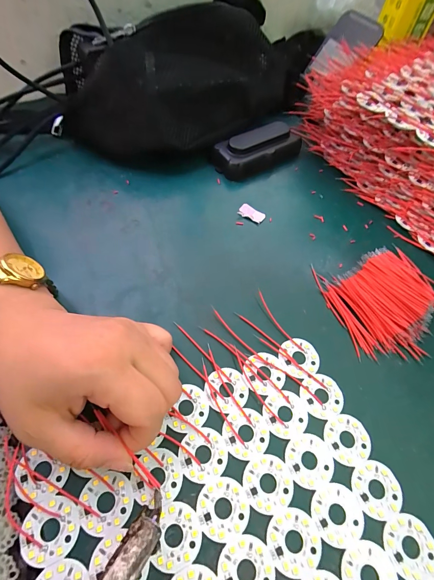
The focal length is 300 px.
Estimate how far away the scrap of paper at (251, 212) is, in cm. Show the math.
Edges: (239, 207), (263, 221)
True size ~ 2.8 cm
Size in the image = sqrt((263 - 239)**2 + (221 - 207)**2) = 28 px
Distance from the camera = focal length * true size / size in the image = 300 * 2.8 / 28 = 30.0 cm
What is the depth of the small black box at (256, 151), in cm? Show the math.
Edges: (215, 168), (299, 136)
True size ~ 10.2 cm
Size in the image = sqrt((299 - 215)**2 + (168 - 136)**2) = 90 px
Distance from the camera = focal length * true size / size in the image = 300 * 10.2 / 90 = 34.0 cm
